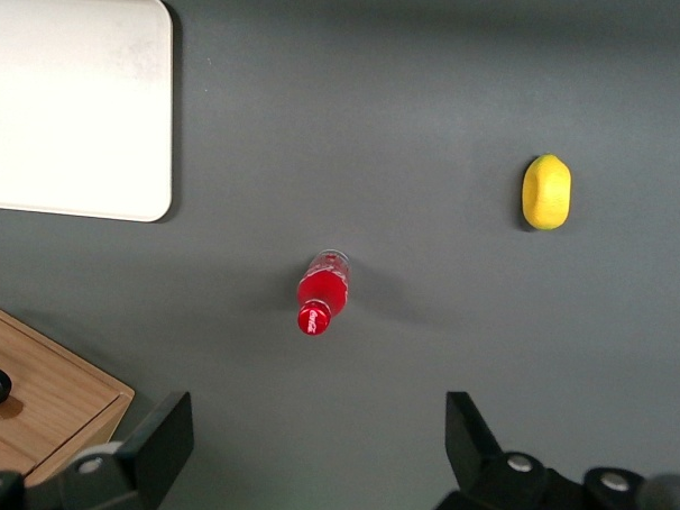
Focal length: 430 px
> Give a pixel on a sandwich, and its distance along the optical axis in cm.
I don't see the sandwich anywhere in the frame.
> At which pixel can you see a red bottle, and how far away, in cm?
(x=321, y=292), 41.7cm
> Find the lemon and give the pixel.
(x=545, y=191)
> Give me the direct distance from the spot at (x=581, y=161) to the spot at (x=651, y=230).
12.6cm
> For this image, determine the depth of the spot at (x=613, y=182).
52.0cm
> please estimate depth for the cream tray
54.1cm
